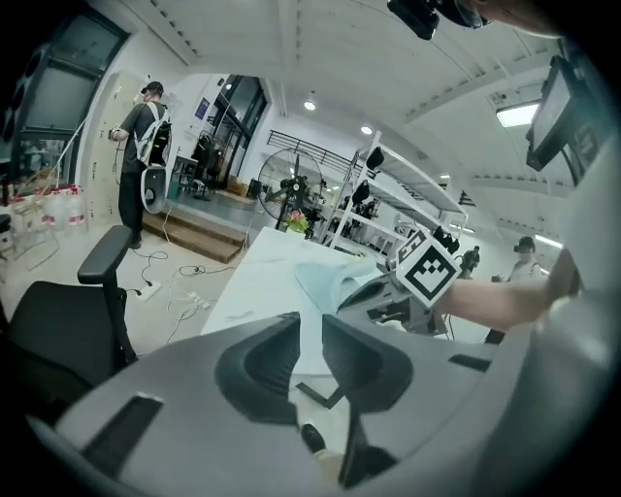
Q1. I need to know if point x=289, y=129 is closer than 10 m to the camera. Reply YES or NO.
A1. YES

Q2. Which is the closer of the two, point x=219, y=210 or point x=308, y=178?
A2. point x=308, y=178

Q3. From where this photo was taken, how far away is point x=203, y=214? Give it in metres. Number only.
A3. 1.94

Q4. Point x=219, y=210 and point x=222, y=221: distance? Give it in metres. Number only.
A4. 0.60

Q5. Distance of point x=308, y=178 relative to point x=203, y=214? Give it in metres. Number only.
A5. 1.69

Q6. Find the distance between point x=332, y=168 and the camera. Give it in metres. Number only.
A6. 6.62

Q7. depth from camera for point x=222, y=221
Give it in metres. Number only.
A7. 2.02

